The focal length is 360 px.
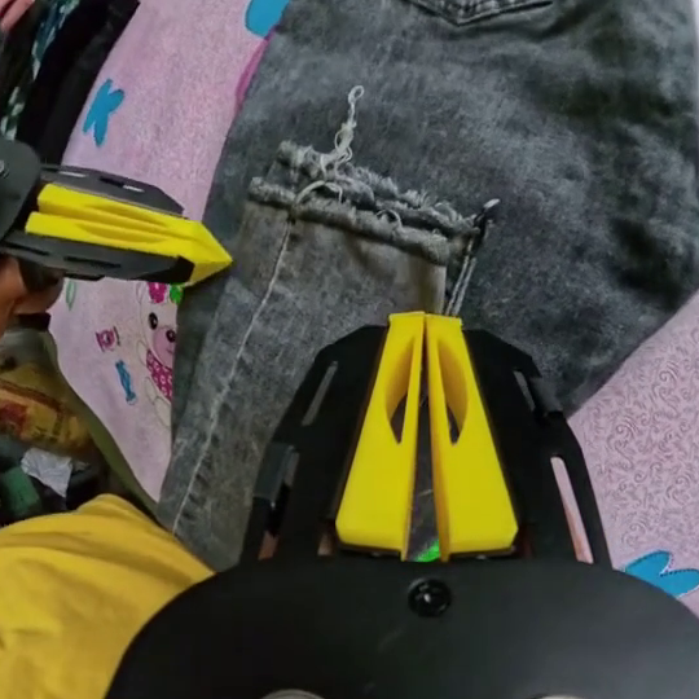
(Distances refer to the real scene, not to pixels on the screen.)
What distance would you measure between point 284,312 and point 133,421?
0.262 m

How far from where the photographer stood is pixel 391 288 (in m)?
0.194

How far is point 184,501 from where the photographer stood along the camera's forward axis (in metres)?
0.306

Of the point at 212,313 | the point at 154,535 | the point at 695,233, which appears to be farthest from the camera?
the point at 154,535

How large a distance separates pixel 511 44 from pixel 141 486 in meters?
0.534

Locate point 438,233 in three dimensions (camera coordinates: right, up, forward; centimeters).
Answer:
(4.6, 6.1, 18.0)

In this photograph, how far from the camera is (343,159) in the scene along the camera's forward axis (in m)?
0.202

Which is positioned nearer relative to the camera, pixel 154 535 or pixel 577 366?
pixel 577 366

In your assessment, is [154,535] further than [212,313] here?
Yes

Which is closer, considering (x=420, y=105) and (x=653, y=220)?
(x=653, y=220)

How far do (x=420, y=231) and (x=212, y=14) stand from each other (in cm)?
33.5

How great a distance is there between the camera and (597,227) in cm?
14.5

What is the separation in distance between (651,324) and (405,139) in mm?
170

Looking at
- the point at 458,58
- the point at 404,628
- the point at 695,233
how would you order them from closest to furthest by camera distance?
the point at 404,628
the point at 695,233
the point at 458,58

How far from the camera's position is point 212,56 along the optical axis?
0.260 m

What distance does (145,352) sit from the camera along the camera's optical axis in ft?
1.117

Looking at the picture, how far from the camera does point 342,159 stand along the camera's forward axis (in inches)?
7.96

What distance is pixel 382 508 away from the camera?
2.57 inches

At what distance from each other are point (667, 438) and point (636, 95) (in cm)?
19.6

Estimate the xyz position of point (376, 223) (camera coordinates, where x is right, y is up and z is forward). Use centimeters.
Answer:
(1.3, 7.0, 19.3)

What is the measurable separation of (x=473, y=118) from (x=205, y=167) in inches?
8.73

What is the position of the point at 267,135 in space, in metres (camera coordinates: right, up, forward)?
(-0.061, 0.143, 0.219)

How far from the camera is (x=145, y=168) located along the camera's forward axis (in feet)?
1.021
